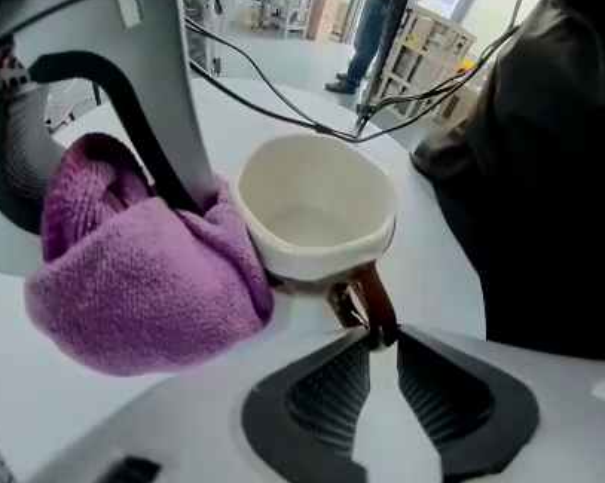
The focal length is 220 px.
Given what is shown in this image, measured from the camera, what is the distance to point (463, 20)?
1.676 meters

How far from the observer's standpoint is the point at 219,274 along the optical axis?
85mm

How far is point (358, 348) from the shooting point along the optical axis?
0.091 meters

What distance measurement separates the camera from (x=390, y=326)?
0.329 ft

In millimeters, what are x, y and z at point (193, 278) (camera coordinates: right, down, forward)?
(-35, 12, 74)

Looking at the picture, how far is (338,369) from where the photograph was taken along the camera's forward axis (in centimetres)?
7.7

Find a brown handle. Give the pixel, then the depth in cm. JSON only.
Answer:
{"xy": [363, 293], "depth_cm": 10.7}

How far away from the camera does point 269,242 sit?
0.120 m

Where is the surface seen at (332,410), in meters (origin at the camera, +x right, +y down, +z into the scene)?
(0.007, 0.063, 0.074)

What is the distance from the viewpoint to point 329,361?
74mm

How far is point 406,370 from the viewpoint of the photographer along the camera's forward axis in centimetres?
9.0

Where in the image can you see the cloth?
(149, 280)
